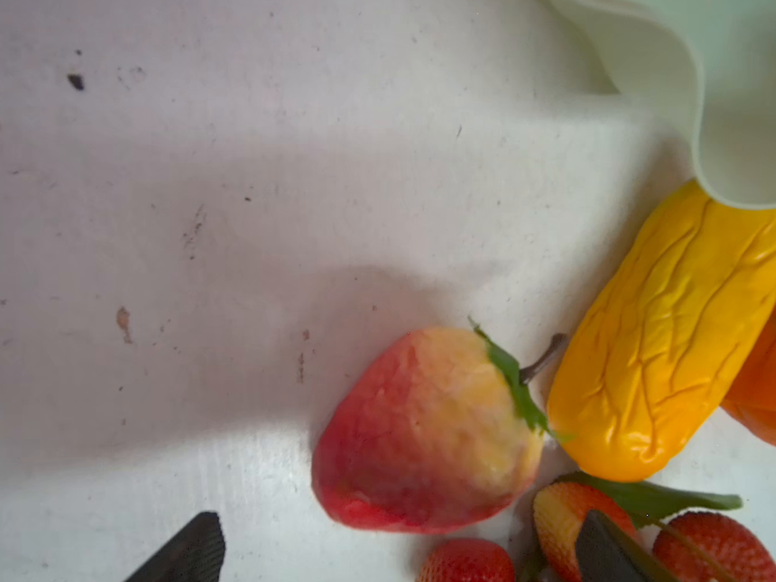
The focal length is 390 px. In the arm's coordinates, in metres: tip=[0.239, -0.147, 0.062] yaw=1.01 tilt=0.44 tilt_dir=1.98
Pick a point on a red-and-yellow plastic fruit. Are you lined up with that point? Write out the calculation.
Red-and-yellow plastic fruit: at (427, 426)
Going straight down, the gripper lands at: (372, 494)
Offset right in the image: about 0.014 m
Offset up in the image: about 0.022 m
Image right, in the arm's axes = (cos(yaw), sin(yaw)) = (cos(1.01), sin(1.01)) = (0.532, 0.847)
Image up, in the arm's axes = (-sin(yaw), cos(yaw)) = (-0.847, 0.532)
Move = offset right * image right + offset up * image up = 0.014 * (0.532, 0.847) + 0.022 * (-0.847, 0.532) = (-0.011, 0.024) m
Goal = tip + move = (0.239, -0.147) + (-0.011, 0.024) = (0.228, -0.123) m
Length of the move = sqrt((-0.011)^2 + 0.024^2) = 0.026 m
Lined up (within 0.02 m)? 0.026 >= 0.02, so no
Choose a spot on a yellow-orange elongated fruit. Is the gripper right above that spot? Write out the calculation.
Yellow-orange elongated fruit: at (677, 337)
Going straight down, the gripper lands at: (372, 494)
Offset right in the image: about 0.108 m
Offset up in the image: about 0.039 m
Image right, in the arm's axes = (cos(yaw), sin(yaw)) = (cos(1.01), sin(1.01)) = (0.532, 0.847)
Image up, in the arm's axes = (-sin(yaw), cos(yaw)) = (-0.847, 0.532)
Move = offset right * image right + offset up * image up = 0.108 * (0.532, 0.847) + 0.039 * (-0.847, 0.532) = (0.024, 0.112) m
Goal = tip + move = (0.239, -0.147) + (0.024, 0.112) = (0.263, -0.035) m
Length of the move = sqrt(0.024^2 + 0.112^2) = 0.115 m
Lined up (within 0.02 m)? 0.115 >= 0.02, so no
